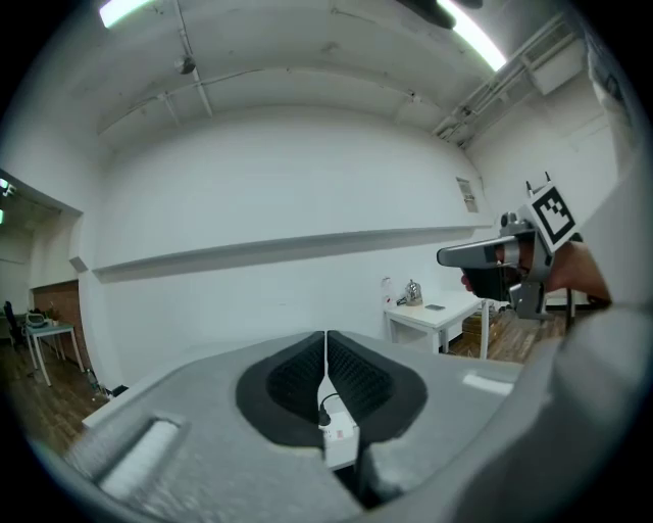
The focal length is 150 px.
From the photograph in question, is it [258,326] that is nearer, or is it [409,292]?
[258,326]

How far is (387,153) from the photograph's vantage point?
1.477m

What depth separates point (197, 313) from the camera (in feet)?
3.393

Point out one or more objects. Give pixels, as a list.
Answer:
- strip (341, 436)

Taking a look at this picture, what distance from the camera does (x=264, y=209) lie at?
1.119 metres

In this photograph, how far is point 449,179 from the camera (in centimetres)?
170.0

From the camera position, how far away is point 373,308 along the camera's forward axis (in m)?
1.331

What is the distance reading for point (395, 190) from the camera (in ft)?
4.613

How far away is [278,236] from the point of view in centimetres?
111.1

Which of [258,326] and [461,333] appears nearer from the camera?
[258,326]

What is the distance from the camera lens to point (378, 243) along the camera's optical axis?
56.51 inches

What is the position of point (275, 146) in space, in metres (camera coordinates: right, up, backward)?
(-0.473, 1.046, -1.213)

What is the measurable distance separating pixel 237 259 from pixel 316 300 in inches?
29.31

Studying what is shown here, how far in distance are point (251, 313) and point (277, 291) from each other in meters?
0.275

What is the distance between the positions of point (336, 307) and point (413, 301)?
0.698 metres

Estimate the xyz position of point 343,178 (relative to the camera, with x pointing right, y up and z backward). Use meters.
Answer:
(0.150, 0.729, -1.298)

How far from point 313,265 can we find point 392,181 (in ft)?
3.817
